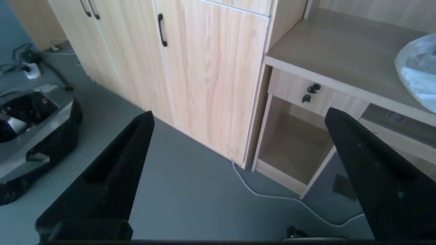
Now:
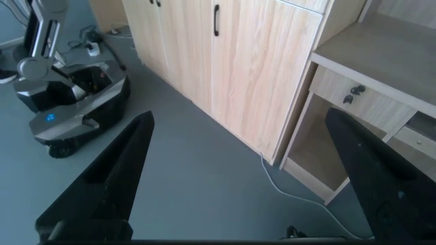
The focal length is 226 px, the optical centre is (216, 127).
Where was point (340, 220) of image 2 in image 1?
[317, 211]
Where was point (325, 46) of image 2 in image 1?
[276, 47]
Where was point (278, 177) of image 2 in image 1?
[251, 179]
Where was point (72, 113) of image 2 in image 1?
[13, 150]
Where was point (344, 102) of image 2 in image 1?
[303, 101]
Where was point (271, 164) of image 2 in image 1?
[243, 167]
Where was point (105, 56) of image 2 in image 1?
[48, 77]
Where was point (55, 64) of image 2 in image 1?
out of view
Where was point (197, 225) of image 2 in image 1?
out of view
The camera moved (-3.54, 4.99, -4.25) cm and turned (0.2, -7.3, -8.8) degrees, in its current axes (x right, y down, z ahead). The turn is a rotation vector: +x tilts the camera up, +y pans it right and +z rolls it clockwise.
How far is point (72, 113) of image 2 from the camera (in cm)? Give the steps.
Match in image 1: (13, 150)
Lens distortion: small
Without the rotation = (13, 150) rotated by (-0.2, 7.3, 8.8) degrees = (59, 122)
Disparity in x = 59 - 72 = -13 px
Pixels from centre = 59 - 216 = -157 px
Depth = (focal length * move right - pixels from centre * move ahead) / disparity = (226 * (-3.54) - (-157) * (-4.25)) / (-13) = (-800.04 - 667.25) / (-13) = -1467.29 / (-13) = 112.9 cm
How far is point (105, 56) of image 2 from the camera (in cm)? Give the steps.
Match in image 1: (48, 77)
Lens distortion: small
Without the rotation = (48, 77) rotated by (-0.2, 7.3, 8.8) degrees = (98, 61)
Disparity in x = 98 - 105 = -7 px, too small to triangulate
Estimated depth ≈ 169.0 cm
